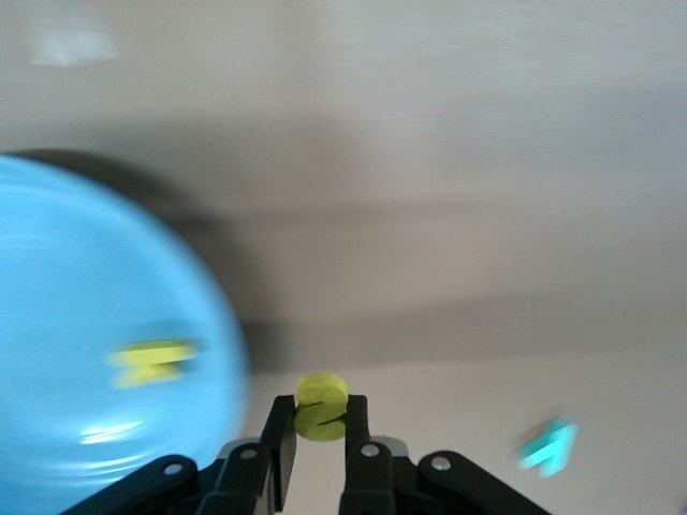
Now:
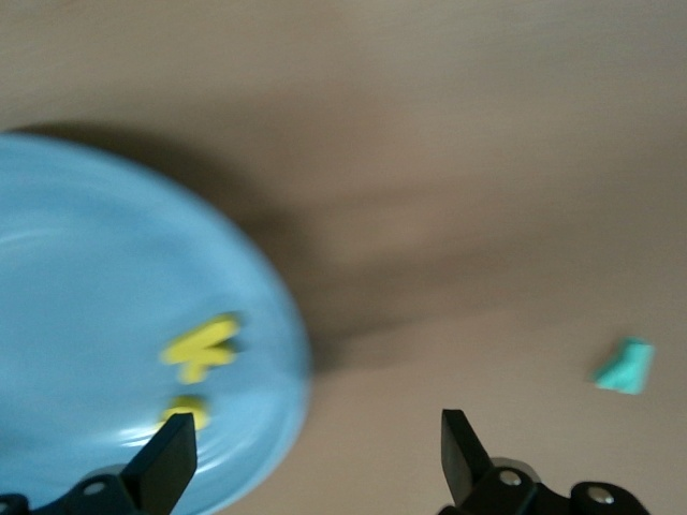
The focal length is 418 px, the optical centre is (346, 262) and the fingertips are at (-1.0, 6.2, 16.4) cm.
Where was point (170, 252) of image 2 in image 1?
[136, 271]
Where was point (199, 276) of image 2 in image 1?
[158, 296]
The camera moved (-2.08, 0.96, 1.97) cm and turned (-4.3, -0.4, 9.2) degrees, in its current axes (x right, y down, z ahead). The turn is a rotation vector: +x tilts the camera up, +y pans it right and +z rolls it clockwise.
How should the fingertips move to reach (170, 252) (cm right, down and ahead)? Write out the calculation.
Same point in image 1: (136, 271)
Lens distortion: small
Corrected for the turn = (136, 271) rotated by (4.3, 0.4, -9.2) degrees = (142, 273)
Shift in x = 142 − 170 = -28 px
Pixels from centre = 142 − 346 = -204 px
Depth = (focal length × move right − pixels from centre × move ahead) ÷ shift = (418 × (-2.08) − (-204) × 1.97) ÷ (-28) = (-869.44 − (-401.88)) ÷ (-28) = -467.56 ÷ (-28) = 16.7 cm
Right of the camera = (x − centre x) × depth ÷ focal length = (170 − 346) × 16.7 ÷ 418 = -7.0 cm
Down from the camera = (y − centre y) × depth ÷ focal length = (252 − 262) × 16.7 ÷ 418 = -0.4 cm
From the fingertips = (right, down, depth) − fingertips = (-7.0, -0.4, 16.7) − (-1.0, 6.2, 16.4) = (-6.0, -6.6, 0.3) cm
Is that point where the fingertips would close? no
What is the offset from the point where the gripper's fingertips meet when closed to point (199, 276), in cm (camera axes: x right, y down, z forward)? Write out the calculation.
Same point in image 1: (158, 296)
Lens distortion: small
Corrected for the turn = (158, 296) rotated by (4.3, 0.4, -9.2) degrees = (168, 294)
Shift in x = 168 − 199 = -31 px
Pixels from centre = 168 − 346 = -178 px
Depth = (focal length × move right − pixels from centre × move ahead) ÷ shift = (418 × (-2.08) − (-178) × 1.97) ÷ (-31) = (-869.44 − (-350.66)) ÷ (-31) = -518.78 ÷ (-31) = 16.7 cm
Right of the camera = (x − centre x) × depth ÷ focal length = (199 − 346) × 16.7 ÷ 418 = -5.9 cm
Down from the camera = (y − centre y) × depth ÷ focal length = (276 − 262) × 16.7 ÷ 418 = 0.6 cm
From the fingertips = (right, down, depth) − fingertips = (-5.9, 0.6, 16.7) − (-1.0, 6.2, 16.4) = (-4.9, -5.6, 0.3) cm
Is that point where the fingertips would close? no
